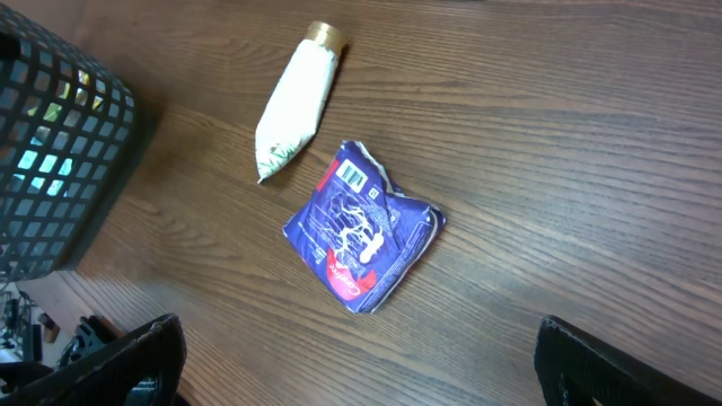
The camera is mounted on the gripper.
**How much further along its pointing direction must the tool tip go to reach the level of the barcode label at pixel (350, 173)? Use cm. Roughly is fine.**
27

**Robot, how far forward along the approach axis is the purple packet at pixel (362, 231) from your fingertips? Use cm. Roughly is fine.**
23

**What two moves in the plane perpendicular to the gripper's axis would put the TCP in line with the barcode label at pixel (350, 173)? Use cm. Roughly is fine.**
left 1; down 5

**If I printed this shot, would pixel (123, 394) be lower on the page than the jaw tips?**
yes

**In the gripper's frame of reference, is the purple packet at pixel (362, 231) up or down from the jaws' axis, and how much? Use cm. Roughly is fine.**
down 10

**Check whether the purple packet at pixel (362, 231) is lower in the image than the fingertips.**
no

